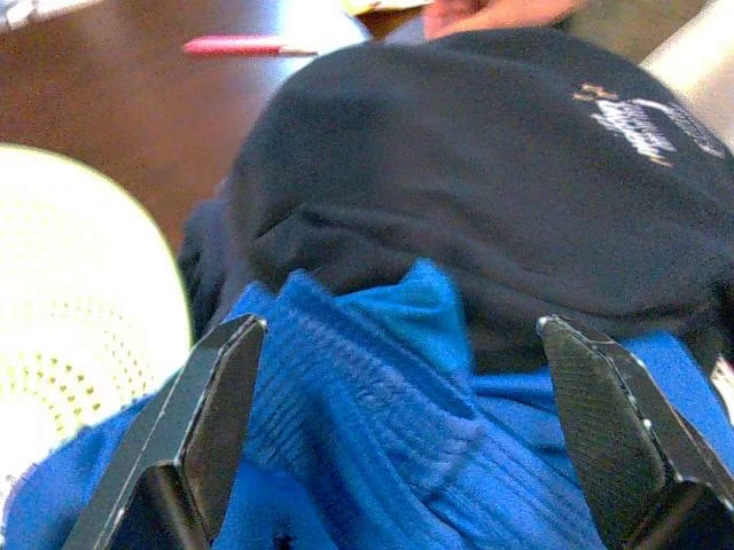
Input: How far away does point 681,521 sit from the point where this was shot?
Output: approximately 2.6 in
Input: Camera distance of point 562,360?
Output: approximately 4.1 in
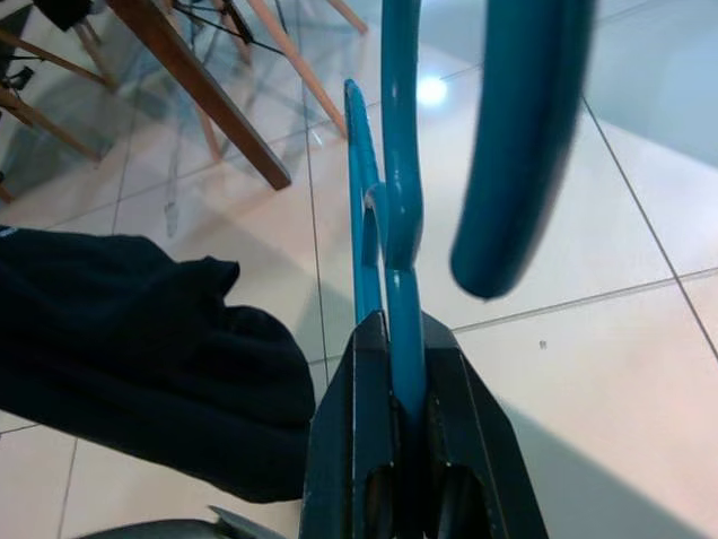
Input: How far away does point 399,246 sit from the point where this was shot?
Output: approximately 3.0 in
Input: Camera distance of point 472,464?
Output: approximately 2.5 in
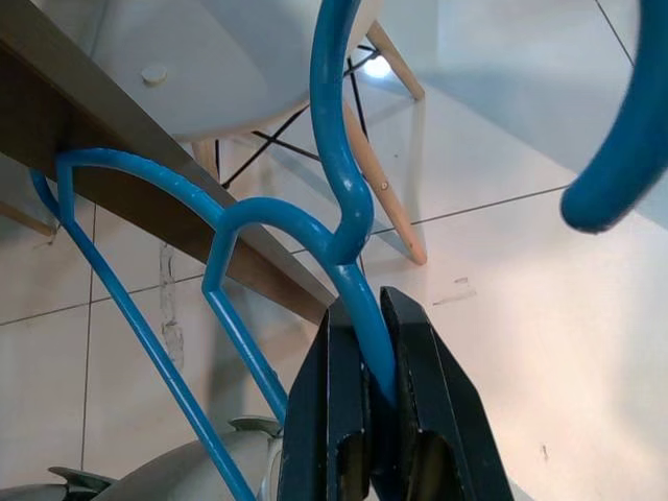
Input: How far away does point 112,161 sit from the point where this was shot?
Output: approximately 5.7 in
Input: Camera distance of point 422,318?
Output: approximately 3.3 in
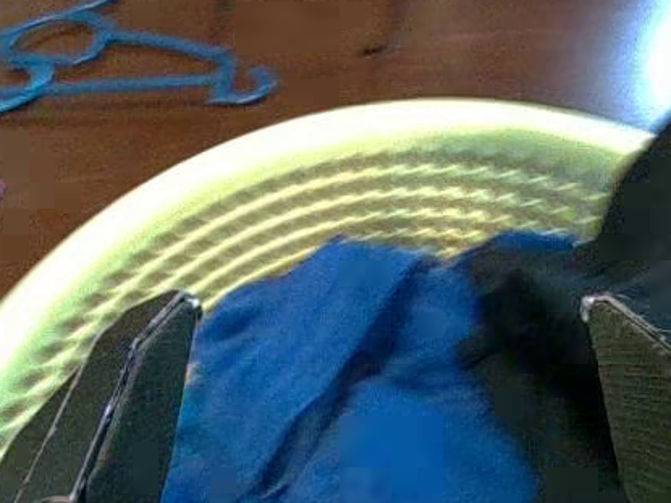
Input: How far away does point 468,435 sit from the point where this was shot?
Output: approximately 9.4 in
Input: Camera distance of point 44,471?
Output: approximately 2.7 in
